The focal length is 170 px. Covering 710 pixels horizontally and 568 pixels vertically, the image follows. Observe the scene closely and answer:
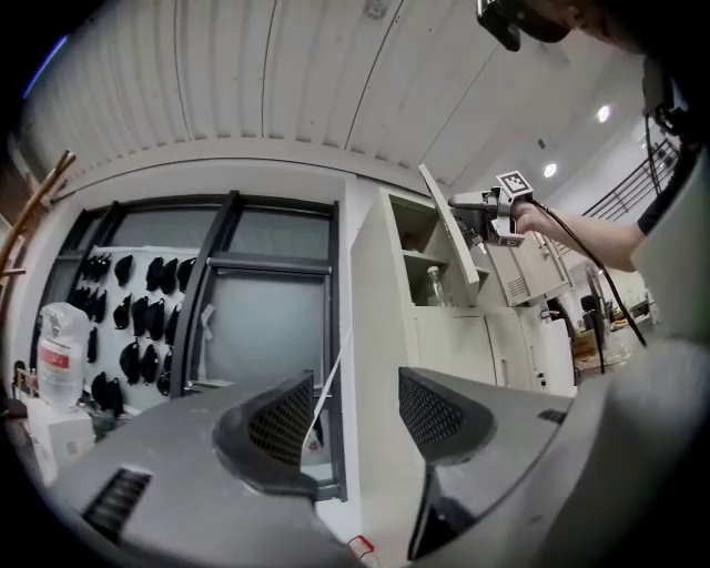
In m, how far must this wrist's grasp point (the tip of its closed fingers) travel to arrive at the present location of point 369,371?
0.470

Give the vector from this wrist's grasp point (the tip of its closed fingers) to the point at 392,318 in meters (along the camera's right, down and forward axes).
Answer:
(0.086, 0.034, 0.312)

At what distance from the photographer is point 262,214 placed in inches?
53.91

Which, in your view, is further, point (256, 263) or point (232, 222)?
point (232, 222)

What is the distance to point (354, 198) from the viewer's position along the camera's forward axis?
116.4cm

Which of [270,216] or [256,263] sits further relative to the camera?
[270,216]

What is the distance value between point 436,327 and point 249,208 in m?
1.744

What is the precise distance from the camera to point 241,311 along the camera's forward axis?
0.936 m

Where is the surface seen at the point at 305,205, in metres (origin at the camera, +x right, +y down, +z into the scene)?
(-0.462, -0.736, 1.434)

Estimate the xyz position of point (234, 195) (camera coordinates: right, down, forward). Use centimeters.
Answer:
(-102.8, -76.1, 114.3)

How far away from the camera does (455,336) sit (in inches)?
15.50

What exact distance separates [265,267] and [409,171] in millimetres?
1597

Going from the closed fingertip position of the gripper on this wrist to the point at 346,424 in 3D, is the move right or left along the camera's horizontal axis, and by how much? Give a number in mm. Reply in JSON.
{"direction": "left", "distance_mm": 54}

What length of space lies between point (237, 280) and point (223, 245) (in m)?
0.382

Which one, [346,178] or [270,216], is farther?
[270,216]

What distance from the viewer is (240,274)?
3.331 feet

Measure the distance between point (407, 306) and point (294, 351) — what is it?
0.827m

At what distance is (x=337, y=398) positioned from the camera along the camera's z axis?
0.819m

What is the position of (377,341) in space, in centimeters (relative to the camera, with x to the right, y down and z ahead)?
(6.7, 16.9, 48.6)

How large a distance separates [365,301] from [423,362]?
31.9 cm

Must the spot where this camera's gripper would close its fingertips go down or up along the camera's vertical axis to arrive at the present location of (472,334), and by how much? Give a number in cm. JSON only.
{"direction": "down", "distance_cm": 8.9}

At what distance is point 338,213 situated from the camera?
53.85 inches

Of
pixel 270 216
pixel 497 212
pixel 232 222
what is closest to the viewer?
pixel 497 212

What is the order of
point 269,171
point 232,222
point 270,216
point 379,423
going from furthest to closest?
1. point 270,216
2. point 232,222
3. point 269,171
4. point 379,423

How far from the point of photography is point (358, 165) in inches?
50.05

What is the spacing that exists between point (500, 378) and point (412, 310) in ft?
1.267

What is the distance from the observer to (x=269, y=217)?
137.6 centimetres
